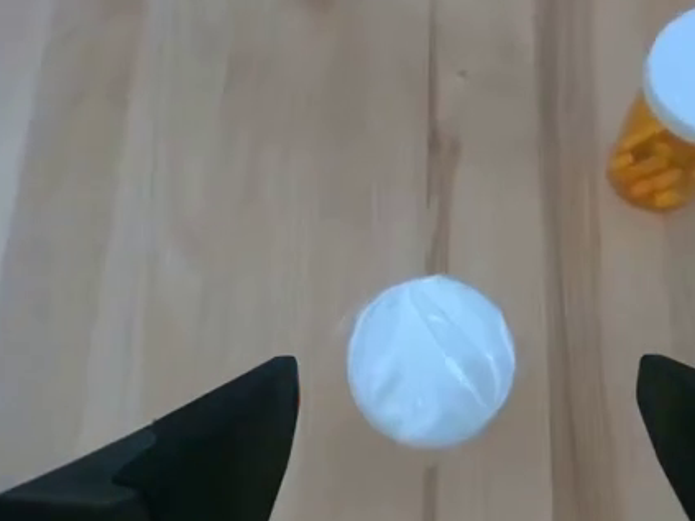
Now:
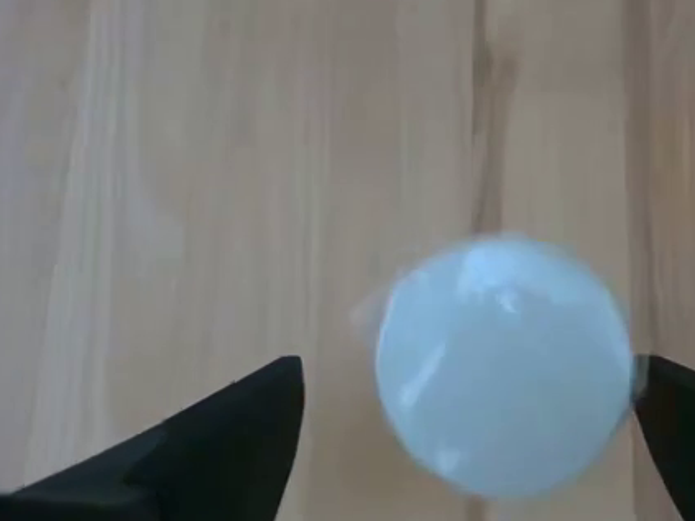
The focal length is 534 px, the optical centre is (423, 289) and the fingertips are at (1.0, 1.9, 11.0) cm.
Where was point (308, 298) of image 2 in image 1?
[299, 323]
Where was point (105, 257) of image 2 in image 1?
[140, 292]
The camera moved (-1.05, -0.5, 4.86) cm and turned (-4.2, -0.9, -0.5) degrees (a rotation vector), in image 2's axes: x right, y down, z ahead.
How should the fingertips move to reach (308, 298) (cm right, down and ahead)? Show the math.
In image 1: (299, 323)
Lens distortion: small
With the camera's turn undone = (299, 323) rotated by (4.2, 0.9, 0.5) degrees = (308, 283)
Disparity in y = 283 - 298 = -15 px
Pixels from centre = 283 - 289 = -6 px
Depth = (focal length * move down - pixels from centre * move ahead) / disparity = (534 * (-0.5) - (-6) * 4.86) / (-15) = (-267 - (-29.16)) / (-15) = -237.84 / (-15) = 15.9 cm
Right of the camera = (x - centre x) * depth / focal length = (308 - 423) * 15.9 / 534 = -3.4 cm
Down from the camera = (y - centre y) * depth / focal length = (298 - 289) * 15.9 / 534 = 0.3 cm
Offset = (right, down, depth) - fingertips = (-3.4, 0.3, 15.9) - (1.0, 1.9, 11.0) = (-4.4, -1.6, 4.9) cm
Would closing now pinch that exact spot? no
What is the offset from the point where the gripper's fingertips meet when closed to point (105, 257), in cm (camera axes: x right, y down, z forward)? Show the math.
In image 1: (140, 292)
Lens distortion: small
With the camera's turn undone = (140, 292) rotated by (4.2, 0.9, 0.5) degrees = (150, 251)
Disparity in x = 150 - 105 = 45 px
Pixels from centre = 150 - 423 = -273 px
Depth = (focal length * move right - pixels from centre * move ahead) / disparity = (534 * (-1.05) - (-273) * 4.86) / 45 = (-560.7 - (-1326.78)) / 45 = 766.08 / 45 = 17.0 cm
Right of the camera = (x - centre x) * depth / focal length = (105 - 423) * 17.0 / 534 = -10.1 cm
Down from the camera = (y - centre y) * depth / focal length = (257 - 289) * 17.0 / 534 = -1.0 cm
Offset = (right, down, depth) - fingertips = (-10.1, -1.0, 17.0) - (1.0, 1.9, 11.0) = (-11.1, -2.9, 6.0) cm
Would closing now pinch that exact spot? no
